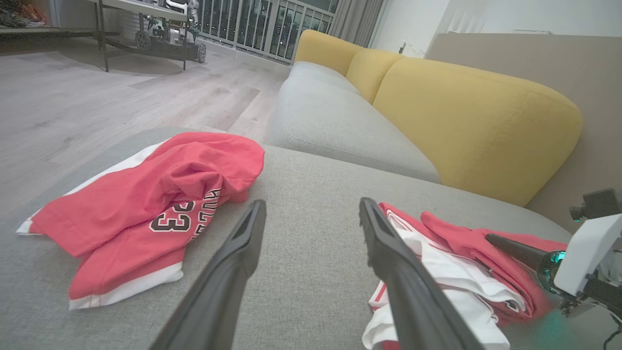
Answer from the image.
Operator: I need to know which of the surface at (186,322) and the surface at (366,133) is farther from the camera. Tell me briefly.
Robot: That's the surface at (366,133).
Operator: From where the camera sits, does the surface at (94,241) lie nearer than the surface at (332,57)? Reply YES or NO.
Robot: YES
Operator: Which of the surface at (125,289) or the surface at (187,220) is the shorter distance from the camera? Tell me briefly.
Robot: The surface at (125,289) is closer to the camera.
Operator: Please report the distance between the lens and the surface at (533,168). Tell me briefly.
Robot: About 70.8 centimetres.
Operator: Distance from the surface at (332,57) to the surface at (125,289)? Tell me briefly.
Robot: My estimate is 295.5 centimetres.
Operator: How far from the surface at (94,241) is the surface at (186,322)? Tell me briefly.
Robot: Approximately 18.0 centimetres.
